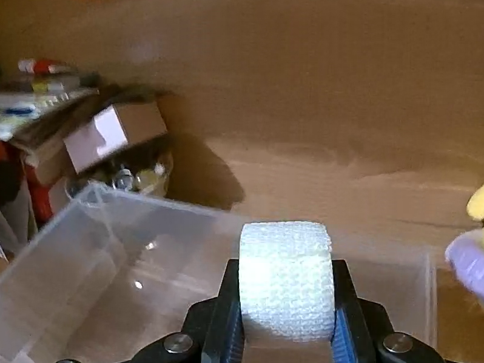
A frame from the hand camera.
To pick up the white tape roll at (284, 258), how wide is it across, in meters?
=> Edge to edge, the white tape roll at (284, 258) spans 0.025 m.
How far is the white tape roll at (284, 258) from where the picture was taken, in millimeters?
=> The white tape roll at (284, 258) lies at roughly 101 mm from the camera.
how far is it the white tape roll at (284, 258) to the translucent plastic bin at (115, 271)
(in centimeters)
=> Taking depth into account, the white tape roll at (284, 258) and the translucent plastic bin at (115, 271) are 24.9 cm apart.
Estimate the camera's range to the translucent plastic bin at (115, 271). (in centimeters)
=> The translucent plastic bin at (115, 271) lies at roughly 29.5 cm from the camera.
